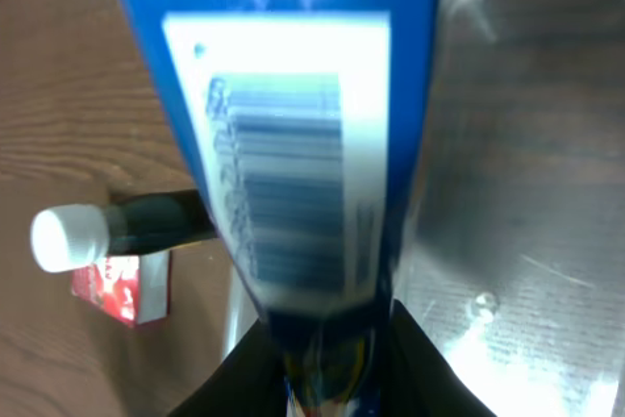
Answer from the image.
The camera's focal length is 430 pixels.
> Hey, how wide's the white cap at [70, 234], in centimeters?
Around 3.5 centimeters, I'd say.
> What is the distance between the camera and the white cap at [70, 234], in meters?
Maybe 0.189 meters.
